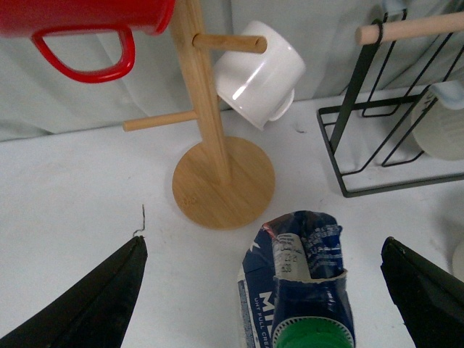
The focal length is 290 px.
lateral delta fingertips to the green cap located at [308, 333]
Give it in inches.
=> 0.7 right
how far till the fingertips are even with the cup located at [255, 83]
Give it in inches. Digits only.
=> 6.3
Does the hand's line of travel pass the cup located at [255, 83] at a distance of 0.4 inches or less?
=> No.
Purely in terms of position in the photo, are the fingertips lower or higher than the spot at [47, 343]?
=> Higher.
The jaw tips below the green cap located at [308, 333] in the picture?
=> No.
